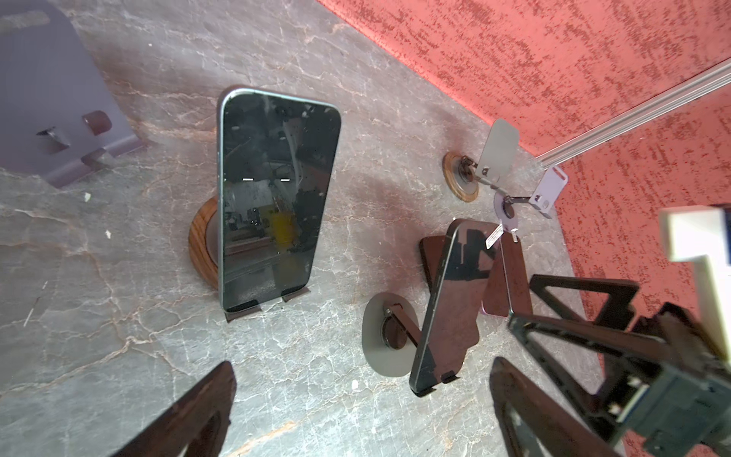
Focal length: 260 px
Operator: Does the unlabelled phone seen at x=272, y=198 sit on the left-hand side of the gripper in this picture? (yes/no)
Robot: yes
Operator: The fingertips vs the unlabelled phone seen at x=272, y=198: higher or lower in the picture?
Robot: lower
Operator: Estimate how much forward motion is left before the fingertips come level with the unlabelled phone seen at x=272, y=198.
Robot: 9.1 centimetres
